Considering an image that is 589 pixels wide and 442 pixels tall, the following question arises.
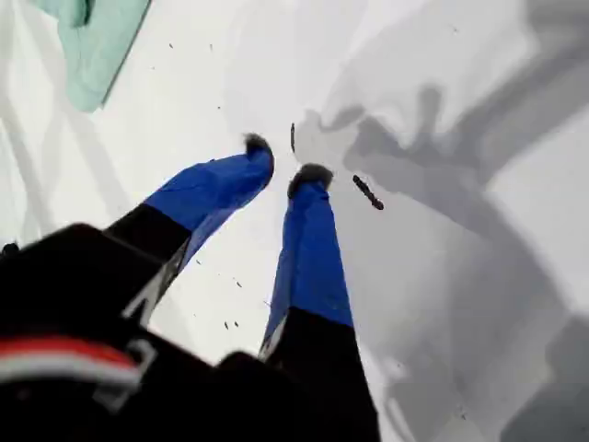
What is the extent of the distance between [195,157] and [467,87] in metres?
0.152

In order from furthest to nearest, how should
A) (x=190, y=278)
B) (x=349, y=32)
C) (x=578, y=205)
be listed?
(x=190, y=278) → (x=349, y=32) → (x=578, y=205)

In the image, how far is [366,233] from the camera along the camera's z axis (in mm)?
182

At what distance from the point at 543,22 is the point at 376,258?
0.314 ft

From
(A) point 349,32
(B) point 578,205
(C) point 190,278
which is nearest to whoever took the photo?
(B) point 578,205

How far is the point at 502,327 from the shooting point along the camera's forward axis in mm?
153

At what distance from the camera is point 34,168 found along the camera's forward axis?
42.6cm

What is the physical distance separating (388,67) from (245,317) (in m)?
0.151

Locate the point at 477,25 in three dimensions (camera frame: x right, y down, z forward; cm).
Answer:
(5.7, -6.0, 13.9)

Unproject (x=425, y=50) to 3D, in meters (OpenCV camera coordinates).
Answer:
(0.044, -0.057, 0.151)

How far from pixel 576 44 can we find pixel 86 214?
13.67 inches

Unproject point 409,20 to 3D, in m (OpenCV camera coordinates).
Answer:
(0.039, -0.067, 0.153)

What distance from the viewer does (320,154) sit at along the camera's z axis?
0.190 meters

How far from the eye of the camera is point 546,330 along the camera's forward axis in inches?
5.64

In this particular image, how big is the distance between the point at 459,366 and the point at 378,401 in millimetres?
46

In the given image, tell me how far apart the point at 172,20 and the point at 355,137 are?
131 mm

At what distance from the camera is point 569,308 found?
138 mm

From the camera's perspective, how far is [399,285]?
17.7 cm

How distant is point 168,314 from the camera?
30.6 centimetres

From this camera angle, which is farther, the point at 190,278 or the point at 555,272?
the point at 190,278

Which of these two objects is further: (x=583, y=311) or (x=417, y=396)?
(x=417, y=396)

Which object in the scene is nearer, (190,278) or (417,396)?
(417,396)

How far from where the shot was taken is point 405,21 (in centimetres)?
15.4
